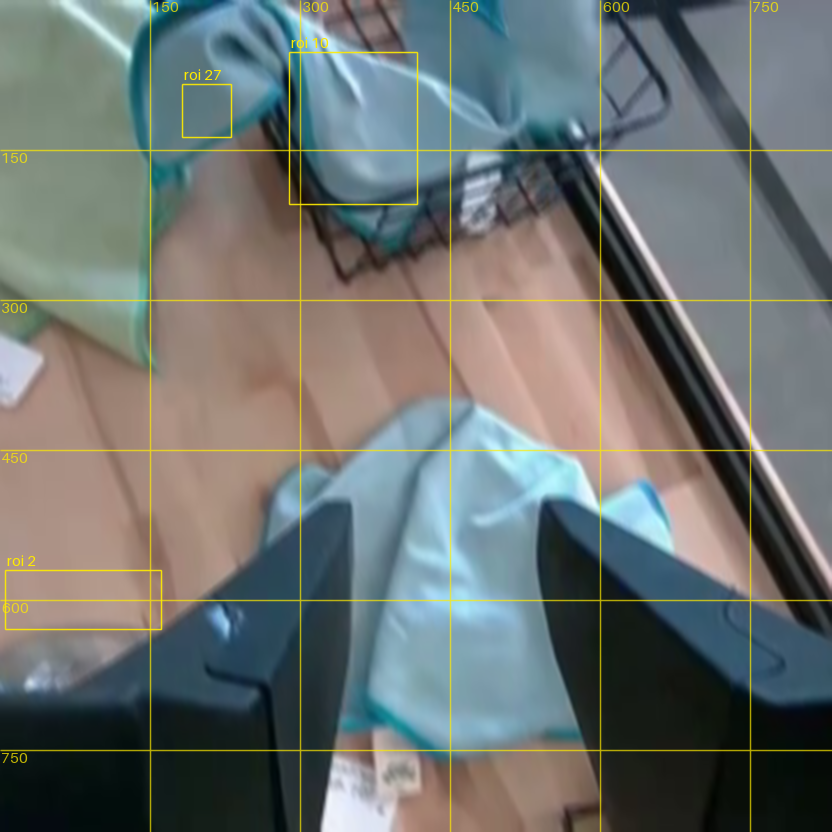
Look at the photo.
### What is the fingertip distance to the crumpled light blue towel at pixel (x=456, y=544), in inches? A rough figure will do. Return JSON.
{"estimate_in": 13}

